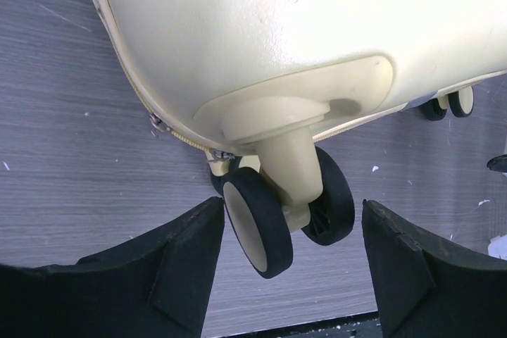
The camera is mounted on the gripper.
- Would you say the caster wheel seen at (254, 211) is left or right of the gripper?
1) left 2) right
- 1
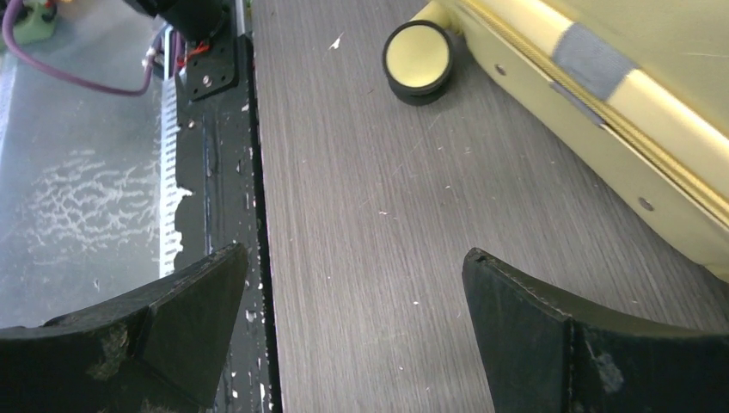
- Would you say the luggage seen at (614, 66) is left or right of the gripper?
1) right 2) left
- 1
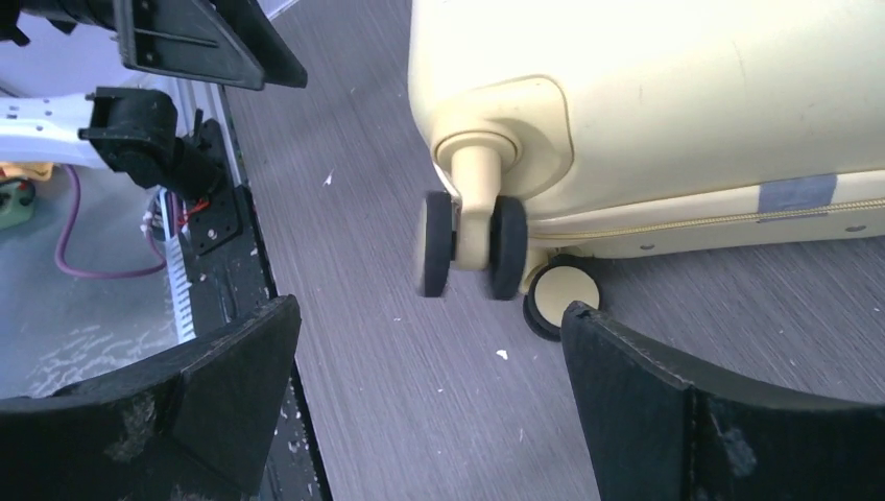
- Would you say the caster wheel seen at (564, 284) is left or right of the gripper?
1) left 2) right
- 2
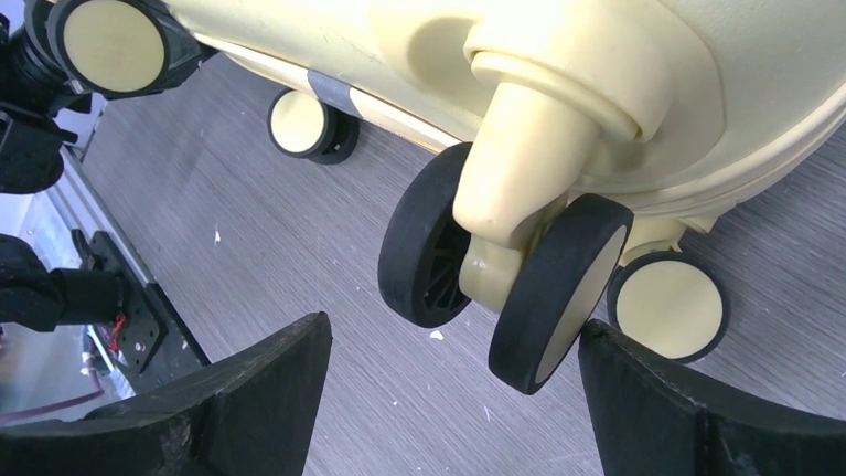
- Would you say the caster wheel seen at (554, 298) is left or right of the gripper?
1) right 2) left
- 1
